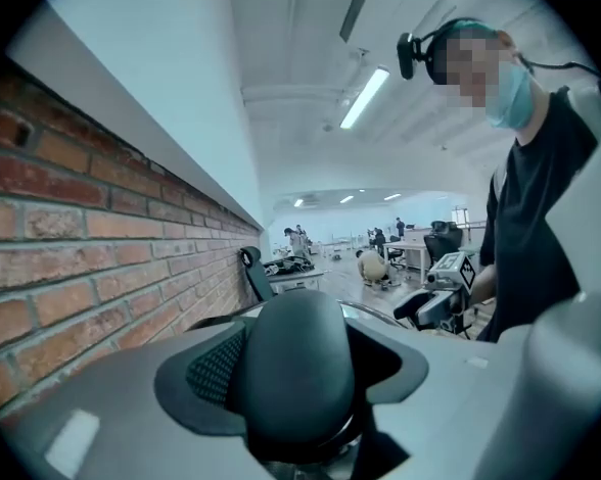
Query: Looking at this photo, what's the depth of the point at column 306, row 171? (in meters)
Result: 3.050
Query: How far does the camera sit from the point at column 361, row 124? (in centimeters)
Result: 268.7
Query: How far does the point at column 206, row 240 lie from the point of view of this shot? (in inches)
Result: 26.0
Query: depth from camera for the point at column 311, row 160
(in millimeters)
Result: 3031
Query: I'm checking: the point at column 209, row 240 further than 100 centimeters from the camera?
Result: Nope
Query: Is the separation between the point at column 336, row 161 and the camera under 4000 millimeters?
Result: Yep
